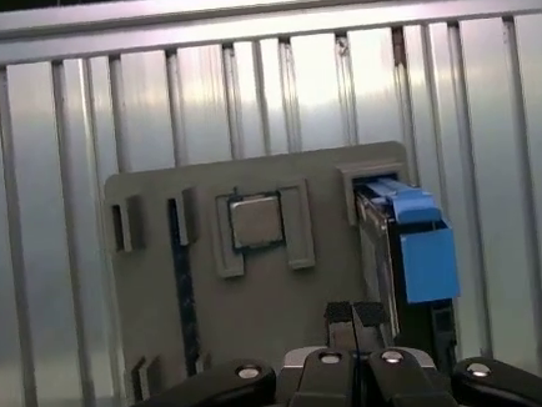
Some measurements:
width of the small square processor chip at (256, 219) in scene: 3.3 centimeters.
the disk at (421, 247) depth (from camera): 18.8 centimeters.
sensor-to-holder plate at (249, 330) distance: 33.5 centimeters.
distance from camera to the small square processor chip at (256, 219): 32.7 centimeters.
